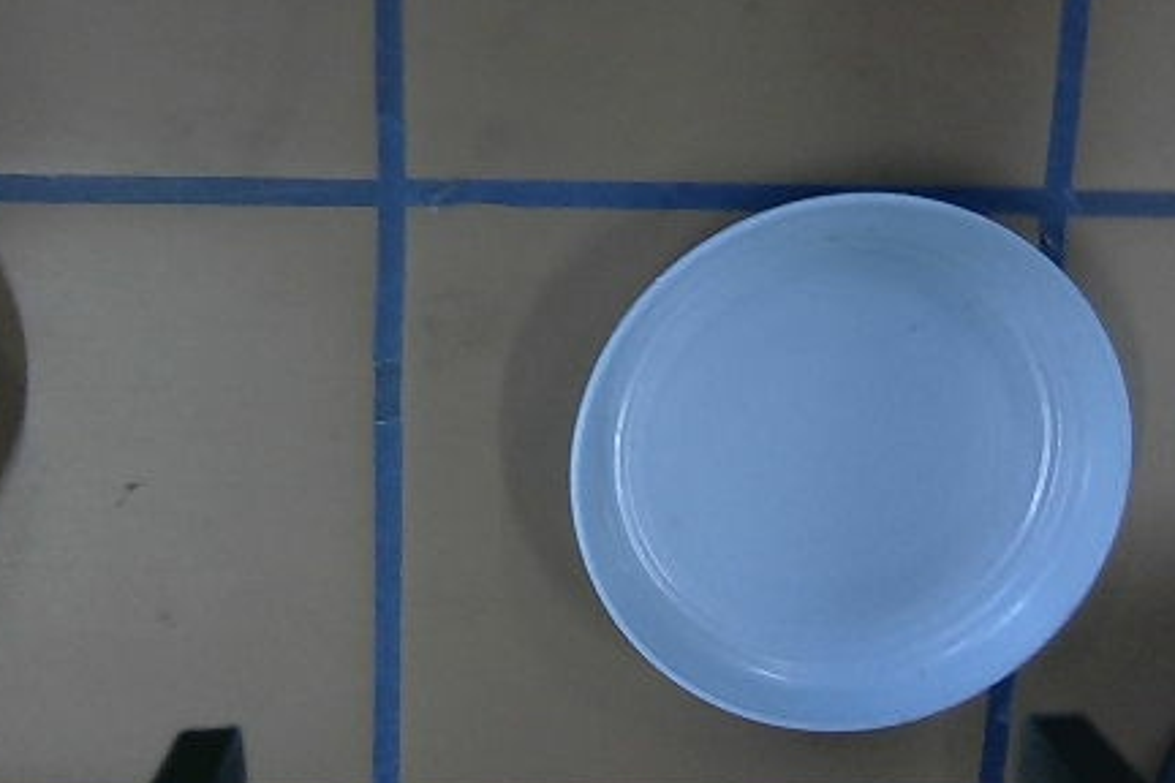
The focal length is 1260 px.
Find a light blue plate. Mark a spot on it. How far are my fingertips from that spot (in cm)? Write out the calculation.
Where the fingertips would meet: at (626, 757), depth ≈ 16.0 cm
Light blue plate: at (855, 430), depth ≈ 46.6 cm
Ahead = object depth - fingertip depth = 46.6 - 16.0 = 30.6 cm
Right of the fingertips ≈ 10.6 cm
Down from the fingertips ≈ -0.6 cm
Distance = √(ahead² + right² + down²) = √(30.6² + 10.6² + (-0.6)²) = 32.4 cm
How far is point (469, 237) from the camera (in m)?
0.451
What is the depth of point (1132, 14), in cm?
44.4
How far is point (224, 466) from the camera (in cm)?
46.3
